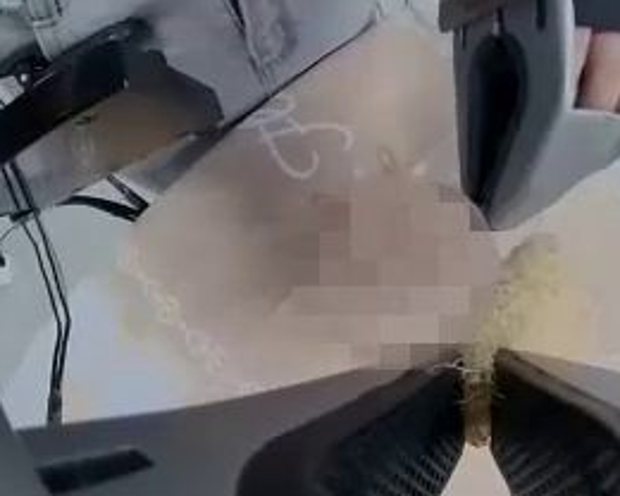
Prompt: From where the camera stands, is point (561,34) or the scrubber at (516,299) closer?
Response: The closer one is point (561,34).

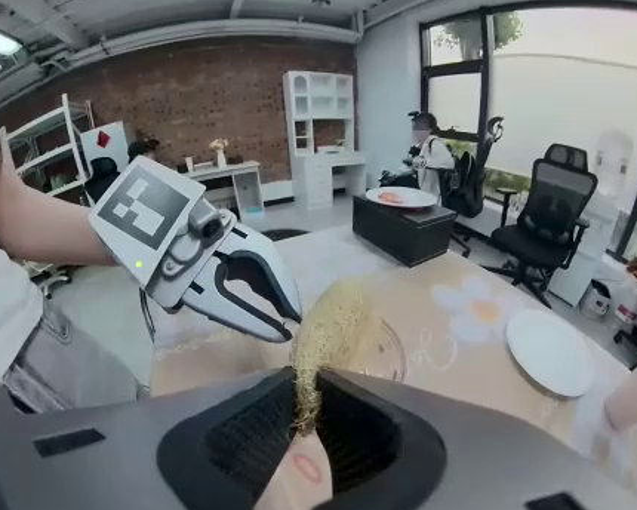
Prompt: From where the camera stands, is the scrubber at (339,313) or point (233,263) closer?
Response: The closer one is the scrubber at (339,313).

